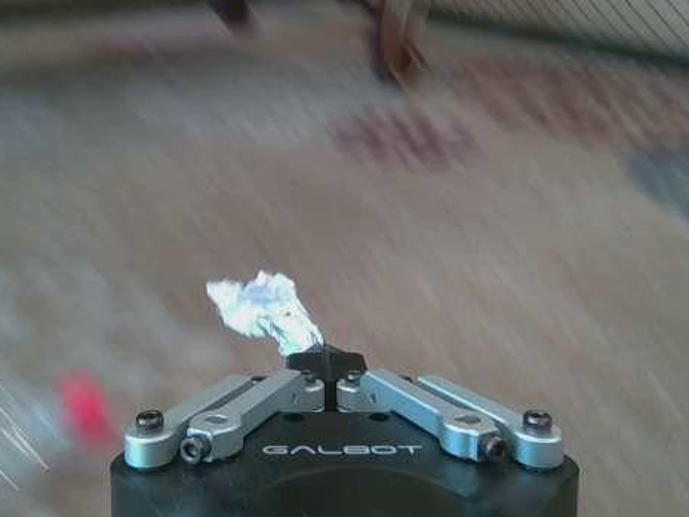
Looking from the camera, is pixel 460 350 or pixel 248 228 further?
pixel 248 228

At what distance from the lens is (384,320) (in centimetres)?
50.7

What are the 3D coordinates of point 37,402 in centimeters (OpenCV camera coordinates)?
(-21.9, 10.3, 40.0)

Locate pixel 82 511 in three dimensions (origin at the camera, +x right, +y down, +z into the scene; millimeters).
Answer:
(-152, 147, 330)

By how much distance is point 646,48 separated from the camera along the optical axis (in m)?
1.386

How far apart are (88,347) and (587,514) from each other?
367 mm

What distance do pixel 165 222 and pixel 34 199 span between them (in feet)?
0.565

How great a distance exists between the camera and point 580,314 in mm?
537

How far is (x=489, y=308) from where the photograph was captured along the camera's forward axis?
536 millimetres

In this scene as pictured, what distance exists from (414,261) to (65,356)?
334mm

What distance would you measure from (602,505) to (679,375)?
16.2cm

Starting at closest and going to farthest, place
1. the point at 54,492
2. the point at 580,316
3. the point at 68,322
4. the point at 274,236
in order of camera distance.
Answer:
the point at 54,492
the point at 68,322
the point at 580,316
the point at 274,236

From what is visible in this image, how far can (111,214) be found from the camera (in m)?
0.634

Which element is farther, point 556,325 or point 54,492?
point 556,325

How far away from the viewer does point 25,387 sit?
1.349 feet

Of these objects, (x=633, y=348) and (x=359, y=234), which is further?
(x=359, y=234)

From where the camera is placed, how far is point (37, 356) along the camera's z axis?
43.8cm

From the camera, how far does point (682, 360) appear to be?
49.2 centimetres

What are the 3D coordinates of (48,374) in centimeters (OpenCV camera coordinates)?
(-22.4, 8.8, 42.4)

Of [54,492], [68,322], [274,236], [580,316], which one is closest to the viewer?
[54,492]

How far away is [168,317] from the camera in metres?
0.488

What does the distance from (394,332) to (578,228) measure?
0.998ft

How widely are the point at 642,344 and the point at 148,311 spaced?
41.7 cm
